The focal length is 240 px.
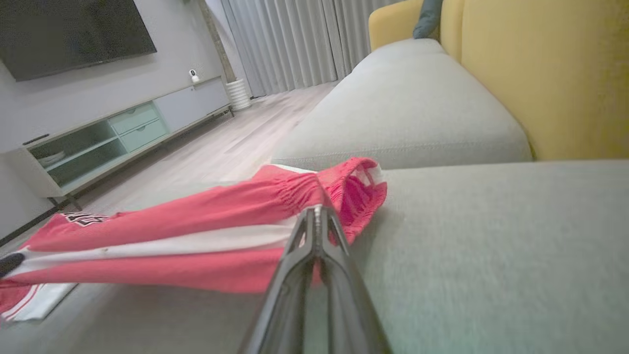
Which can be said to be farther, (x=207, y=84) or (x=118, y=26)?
(x=207, y=84)

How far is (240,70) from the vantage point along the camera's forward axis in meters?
3.77

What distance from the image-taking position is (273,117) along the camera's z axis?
2.48 meters

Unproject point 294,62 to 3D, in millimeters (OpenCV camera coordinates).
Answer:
(-297, -1981, 3555)

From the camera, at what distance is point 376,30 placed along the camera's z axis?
228.6 cm

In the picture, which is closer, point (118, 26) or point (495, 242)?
point (495, 242)

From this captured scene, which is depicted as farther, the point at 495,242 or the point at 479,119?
the point at 479,119

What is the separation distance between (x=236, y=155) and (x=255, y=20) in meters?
2.75

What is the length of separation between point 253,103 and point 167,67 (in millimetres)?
1235

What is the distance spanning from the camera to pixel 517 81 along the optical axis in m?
0.51

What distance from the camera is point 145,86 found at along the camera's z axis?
2401mm

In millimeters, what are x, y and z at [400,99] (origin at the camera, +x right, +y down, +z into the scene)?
(222, -253, 624)

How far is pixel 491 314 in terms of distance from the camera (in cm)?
14.4

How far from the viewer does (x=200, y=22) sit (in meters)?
3.04

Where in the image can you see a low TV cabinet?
[123, 132]

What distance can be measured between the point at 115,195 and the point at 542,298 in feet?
7.28

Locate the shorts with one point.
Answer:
(196, 216)

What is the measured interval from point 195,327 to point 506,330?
21.6 centimetres

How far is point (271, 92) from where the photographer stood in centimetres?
392.2
